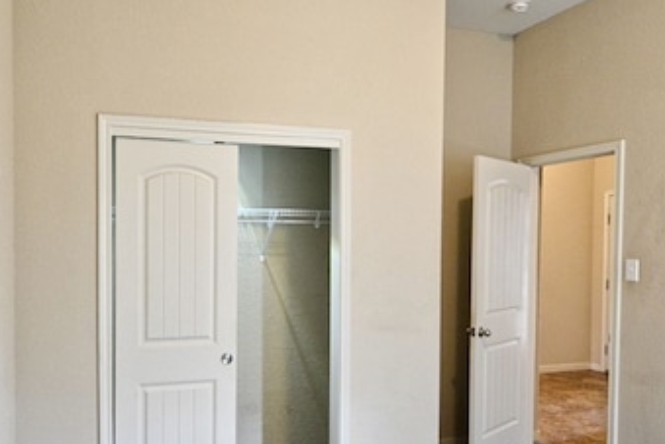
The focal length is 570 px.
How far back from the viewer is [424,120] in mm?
3367

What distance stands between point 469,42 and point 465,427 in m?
2.87

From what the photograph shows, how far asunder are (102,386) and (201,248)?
32.1 inches

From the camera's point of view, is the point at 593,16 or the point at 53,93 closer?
the point at 53,93

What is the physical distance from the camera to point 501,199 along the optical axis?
397 centimetres

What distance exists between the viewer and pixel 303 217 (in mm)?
3765

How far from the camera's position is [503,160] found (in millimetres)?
4278

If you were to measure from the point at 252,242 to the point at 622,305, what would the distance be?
2.27 metres

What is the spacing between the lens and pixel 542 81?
4.23m

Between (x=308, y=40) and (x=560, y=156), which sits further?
(x=560, y=156)

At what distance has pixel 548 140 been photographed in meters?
4.16

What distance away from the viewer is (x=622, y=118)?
11.9 ft

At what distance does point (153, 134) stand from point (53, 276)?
82 centimetres

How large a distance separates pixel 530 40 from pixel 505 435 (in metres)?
2.82

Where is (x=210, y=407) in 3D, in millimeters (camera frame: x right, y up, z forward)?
(-641, -970, 2908)

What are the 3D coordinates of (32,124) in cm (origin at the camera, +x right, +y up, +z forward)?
(-137, 44, 252)

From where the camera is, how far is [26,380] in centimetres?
249

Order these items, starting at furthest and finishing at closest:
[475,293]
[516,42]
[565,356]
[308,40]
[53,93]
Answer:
[565,356] → [516,42] → [475,293] → [308,40] → [53,93]

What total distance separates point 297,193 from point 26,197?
5.62 feet

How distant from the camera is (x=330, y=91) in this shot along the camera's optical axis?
314 cm

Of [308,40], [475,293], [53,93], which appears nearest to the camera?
[53,93]

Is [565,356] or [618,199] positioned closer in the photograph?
[618,199]

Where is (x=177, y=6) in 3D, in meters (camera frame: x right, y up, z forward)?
(-0.77, 1.05, 2.81)
